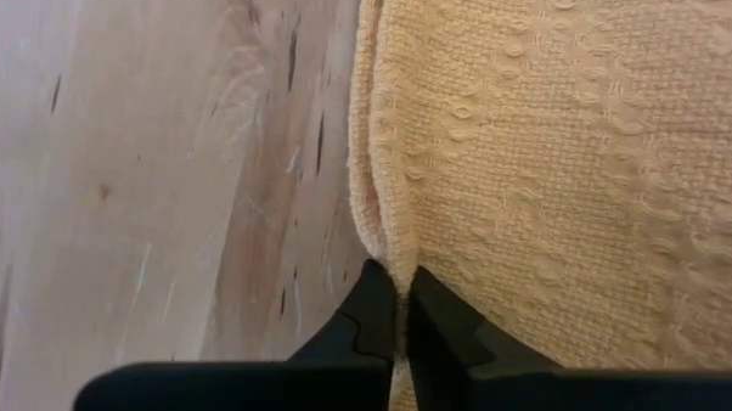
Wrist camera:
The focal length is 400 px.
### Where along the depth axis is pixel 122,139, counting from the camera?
Relative to the camera, pixel 122,139 sits at a depth of 9.6 centimeters.

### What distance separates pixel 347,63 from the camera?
In camera coordinates, pixel 347,63 has a depth of 10.5 centimeters.

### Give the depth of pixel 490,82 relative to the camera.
The picture puts pixel 490,82 at a depth of 10.7 centimeters.

